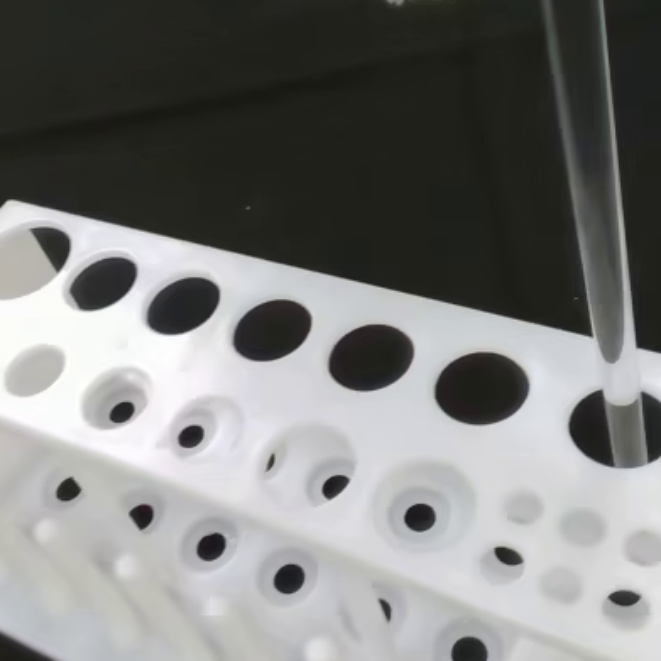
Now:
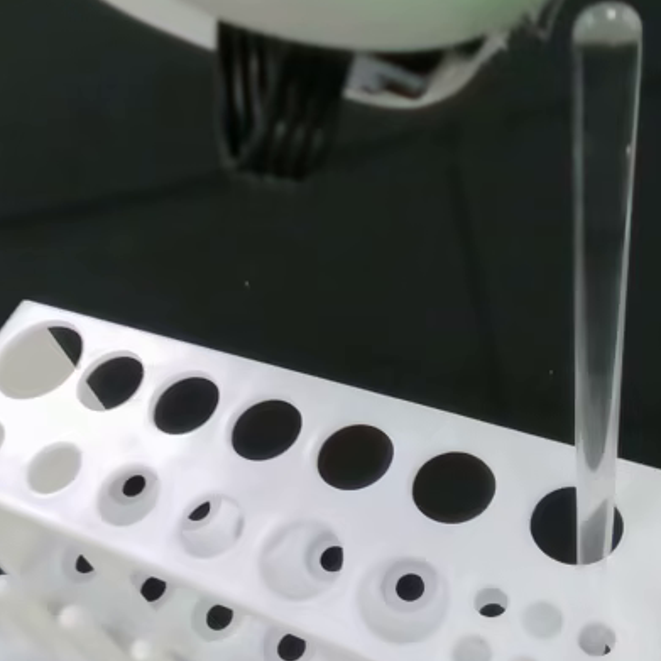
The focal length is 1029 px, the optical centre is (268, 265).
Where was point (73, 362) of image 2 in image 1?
[58, 267]
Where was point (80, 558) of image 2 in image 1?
[65, 482]
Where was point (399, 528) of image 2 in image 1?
[419, 430]
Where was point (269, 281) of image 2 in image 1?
[273, 206]
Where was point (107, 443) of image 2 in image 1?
[94, 345]
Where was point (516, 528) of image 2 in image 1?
[552, 428]
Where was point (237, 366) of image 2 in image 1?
[241, 264]
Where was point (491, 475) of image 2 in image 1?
[524, 376]
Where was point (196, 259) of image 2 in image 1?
[195, 184]
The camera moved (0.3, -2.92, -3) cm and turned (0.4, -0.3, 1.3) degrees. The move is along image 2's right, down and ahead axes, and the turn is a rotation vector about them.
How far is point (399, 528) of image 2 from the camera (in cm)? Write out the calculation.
Match in image 1: (419, 430)
Lens distortion: small
With the camera's turn undone = (419, 430) rotated by (-0.4, 0.3, -1.3) degrees = (428, 434)
Disparity in y = 434 - 528 = -94 px
Pixels from centre = 434 - 265 = 169 px
Depth = (focal length * move down - pixels from centre * move ahead) / disparity = (1029 * (-2.92) - 169 * (-3)) / (-94) = (-3004.68 - (-507)) / (-94) = -2497.68 / (-94) = 26.6 cm
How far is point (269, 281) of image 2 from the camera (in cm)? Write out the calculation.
Match in image 1: (273, 206)
Lens distortion: small
With the camera's turn undone = (273, 206) rotated by (-0.4, 0.3, -1.3) degrees = (277, 213)
Disparity in y = 213 - 281 = -68 px
Pixels from centre = 213 - 265 = -52 px
Depth = (focal length * move down - pixels from centre * move ahead) / disparity = (1029 * (-2.92) - (-52) * (-3)) / (-68) = (-3004.68 - 156) / (-68) = -3160.68 / (-68) = 46.5 cm
